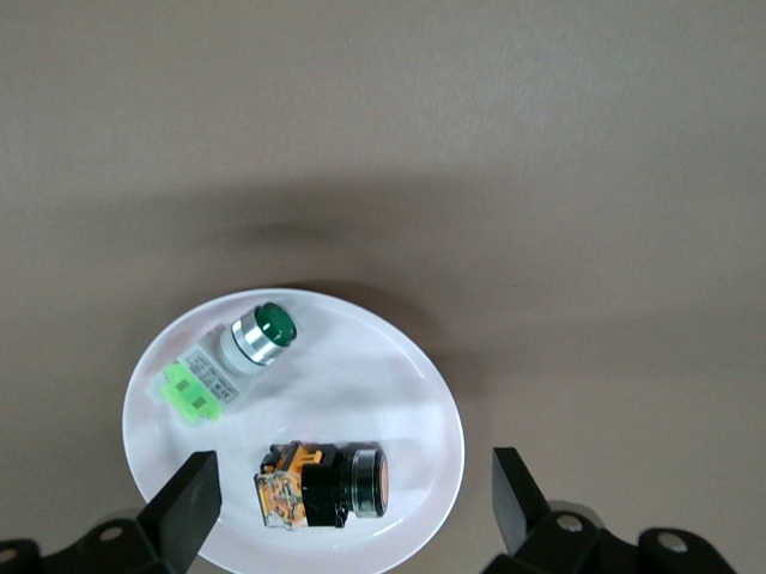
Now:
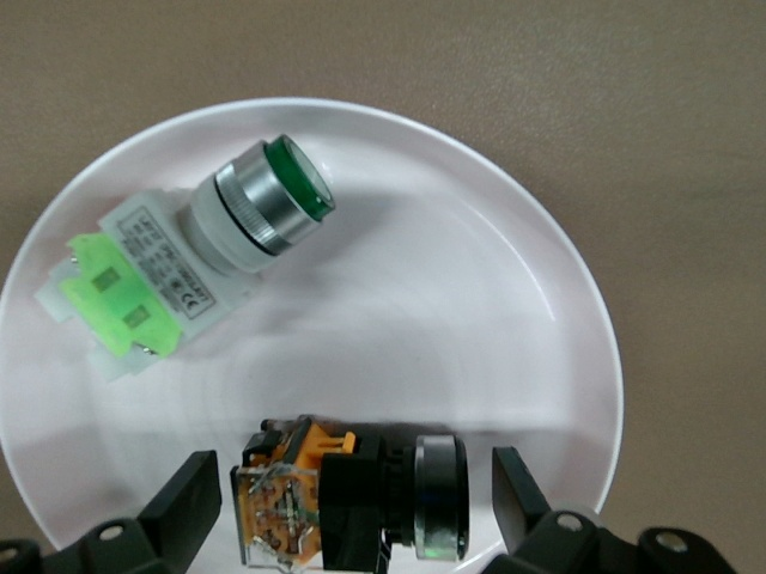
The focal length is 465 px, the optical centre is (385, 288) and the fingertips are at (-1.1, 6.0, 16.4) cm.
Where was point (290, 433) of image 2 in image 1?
[286, 452]
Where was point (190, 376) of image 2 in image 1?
[228, 423]
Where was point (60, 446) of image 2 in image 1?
[160, 465]
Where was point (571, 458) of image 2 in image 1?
[449, 457]
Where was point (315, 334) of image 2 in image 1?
[295, 396]
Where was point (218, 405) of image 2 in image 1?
[244, 439]
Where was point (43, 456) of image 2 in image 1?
[152, 470]
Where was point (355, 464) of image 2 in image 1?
[319, 469]
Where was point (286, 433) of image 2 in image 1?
[284, 452]
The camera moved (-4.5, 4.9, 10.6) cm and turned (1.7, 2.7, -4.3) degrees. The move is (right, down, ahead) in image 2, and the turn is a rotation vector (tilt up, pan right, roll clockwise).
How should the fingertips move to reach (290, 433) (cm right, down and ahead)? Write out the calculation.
Match in image 1: (286, 452)
Lens distortion: small
Corrected for the turn = (286, 452) rotated by (-1.7, -2.7, 4.3) degrees = (249, 461)
Parallax in x = 249 − 290 = -41 px
Pixels from centre = 249 − 385 = -136 px
Depth = (focal length × move right − pixels from centre × move ahead) / parallax = (465 × (-4.5) − (-136) × 10.6) / (-41) = (-2092.5 − (-1441.6)) / (-41) = -650.9 / (-41) = 15.9 cm
Right of the camera = (x − centre x) × depth / focal length = (290 − 385) × 15.9 / 465 = -3.2 cm
Down from the camera = (y − centre y) × depth / focal length = (433 − 288) × 15.9 / 465 = 5.0 cm
Offset = (right, down, depth) − fingertips = (-3.2, 5.0, 15.9) − (-1.1, 6.0, 16.4) = (-2.1, -1.0, -0.5) cm
If I closed now, would that point be between the fingertips? maybe
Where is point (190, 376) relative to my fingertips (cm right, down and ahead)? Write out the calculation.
Match in image 1: (228, 423)
Lens distortion: small
Corrected for the turn = (228, 423) rotated by (-1.7, -2.7, 4.3) degrees = (191, 427)
Parallax in y = 427 − 376 = 51 px
Pixels from centre = 427 − 288 = 139 px
Depth = (focal length × move down − pixels from centre × move ahead) / parallax = (465 × 4.9 − 139 × 10.6) / 51 = (2278.5 − 1473.4) / 51 = 805.1 / 51 = 15.8 cm
Right of the camera = (x − centre x) × depth / focal length = (190 − 385) × 15.8 / 465 = -6.6 cm
Down from the camera = (y − centre y) × depth / focal length = (376 − 288) × 15.8 / 465 = 3.0 cm
Offset = (right, down, depth) − fingertips = (-6.6, 3.0, 15.8) − (-1.1, 6.0, 16.4) = (-5.5, -3.0, -0.6) cm
If I closed now, would that point be between the fingertips? no
